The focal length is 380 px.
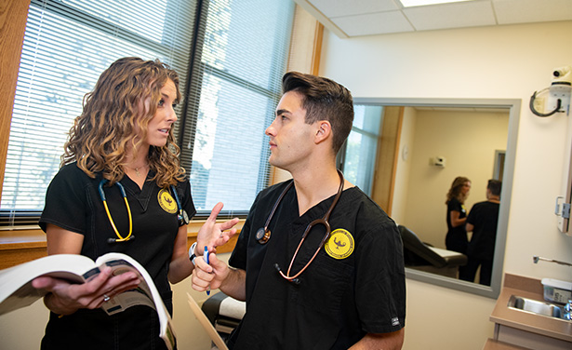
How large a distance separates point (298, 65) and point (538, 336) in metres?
2.77

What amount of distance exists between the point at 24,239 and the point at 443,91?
302 centimetres

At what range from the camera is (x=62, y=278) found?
83 cm

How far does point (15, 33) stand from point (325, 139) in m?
1.34

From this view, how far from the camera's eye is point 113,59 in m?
2.20

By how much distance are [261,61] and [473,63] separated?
1759 millimetres

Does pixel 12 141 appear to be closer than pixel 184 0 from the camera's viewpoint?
Yes

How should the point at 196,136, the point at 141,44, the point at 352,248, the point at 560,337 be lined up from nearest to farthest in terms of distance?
the point at 352,248
the point at 560,337
the point at 141,44
the point at 196,136

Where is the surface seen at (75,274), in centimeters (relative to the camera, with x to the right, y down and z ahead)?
(-43, 20, 78)

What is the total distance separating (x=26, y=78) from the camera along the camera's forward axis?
1814 millimetres

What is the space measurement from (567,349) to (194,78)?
2.69 metres

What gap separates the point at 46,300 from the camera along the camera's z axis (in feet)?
3.38

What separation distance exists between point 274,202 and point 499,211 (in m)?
2.20

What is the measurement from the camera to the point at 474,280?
296 cm

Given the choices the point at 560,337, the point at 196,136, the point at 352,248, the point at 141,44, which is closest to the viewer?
the point at 352,248

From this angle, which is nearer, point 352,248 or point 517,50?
point 352,248

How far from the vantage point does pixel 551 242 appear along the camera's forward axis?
2688mm

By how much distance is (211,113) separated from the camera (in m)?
2.91

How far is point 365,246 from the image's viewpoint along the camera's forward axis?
1.14m

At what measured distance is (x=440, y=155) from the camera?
11.1 ft

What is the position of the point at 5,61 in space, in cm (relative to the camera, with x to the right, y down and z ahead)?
(-113, -46, 153)

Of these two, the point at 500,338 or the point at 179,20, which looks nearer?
the point at 500,338

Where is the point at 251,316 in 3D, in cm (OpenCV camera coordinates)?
(-11, 45, 121)
